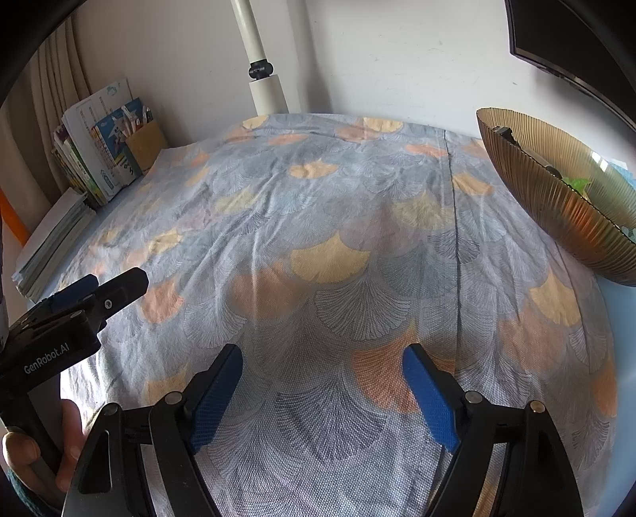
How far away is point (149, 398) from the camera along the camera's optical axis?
0.121m

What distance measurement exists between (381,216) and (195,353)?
170 mm

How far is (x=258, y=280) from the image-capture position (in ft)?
0.549

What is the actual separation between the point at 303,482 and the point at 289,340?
7.9cm

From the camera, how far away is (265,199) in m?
0.233

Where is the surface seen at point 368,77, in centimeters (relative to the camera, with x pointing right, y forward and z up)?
(7.4, 27.5, 31.4)

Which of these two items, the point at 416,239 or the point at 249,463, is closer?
the point at 249,463

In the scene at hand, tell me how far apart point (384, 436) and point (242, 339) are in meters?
0.097

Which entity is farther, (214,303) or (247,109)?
(247,109)

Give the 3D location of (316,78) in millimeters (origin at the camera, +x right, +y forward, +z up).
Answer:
(-6, 299, 332)

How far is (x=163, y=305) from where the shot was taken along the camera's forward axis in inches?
6.70

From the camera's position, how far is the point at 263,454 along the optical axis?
0.317 feet

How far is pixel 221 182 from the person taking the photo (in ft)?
0.886

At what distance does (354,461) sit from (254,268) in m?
0.141

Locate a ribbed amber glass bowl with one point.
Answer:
[557, 198]

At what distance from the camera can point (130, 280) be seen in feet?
0.374

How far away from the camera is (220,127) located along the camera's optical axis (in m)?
0.421

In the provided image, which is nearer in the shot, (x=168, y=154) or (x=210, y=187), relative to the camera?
(x=210, y=187)

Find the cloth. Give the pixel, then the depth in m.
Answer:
(338, 239), 0.178 m
